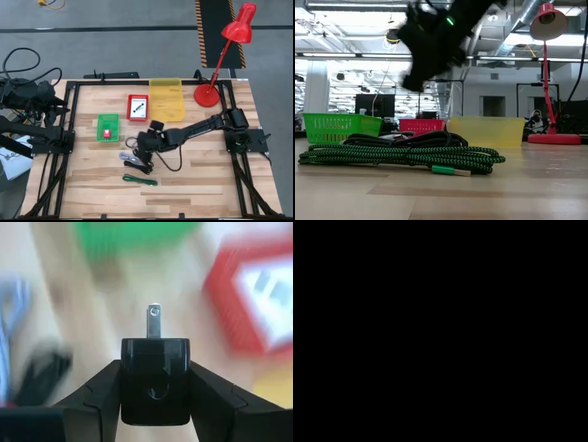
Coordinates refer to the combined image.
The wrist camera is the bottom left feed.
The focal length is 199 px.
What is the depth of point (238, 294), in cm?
19.5
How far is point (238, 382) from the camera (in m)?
0.205
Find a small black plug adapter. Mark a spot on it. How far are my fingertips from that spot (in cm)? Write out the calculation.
Where the fingertips would meet: pixel (153, 367), depth ~ 10.9 cm
Small black plug adapter: pixel (155, 377), depth ~ 9.0 cm
Ahead = object depth - fingertip depth = 9.0 - 10.9 = -1.9 cm
Right of the fingertips ~ -0.1 cm
Down from the fingertips ~ 0.2 cm
Total distance = sqrt(ahead**2 + right**2 + down**2) = sqrt((-1.9)**2 + (-0.1)**2 + 0.2**2) = 1.9 cm
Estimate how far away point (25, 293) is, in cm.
18.1
